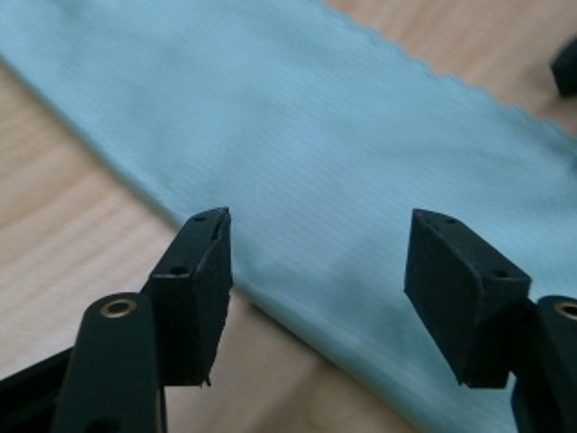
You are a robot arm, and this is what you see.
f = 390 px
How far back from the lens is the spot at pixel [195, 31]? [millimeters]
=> 172 mm.
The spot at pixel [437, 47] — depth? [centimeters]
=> 17.3 cm.
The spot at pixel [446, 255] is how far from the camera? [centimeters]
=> 7.8 cm.
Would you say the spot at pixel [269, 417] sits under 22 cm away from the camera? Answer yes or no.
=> Yes.
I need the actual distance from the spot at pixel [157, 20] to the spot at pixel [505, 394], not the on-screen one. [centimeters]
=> 18.7 cm.
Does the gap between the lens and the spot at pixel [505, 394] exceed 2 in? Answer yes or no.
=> Yes.
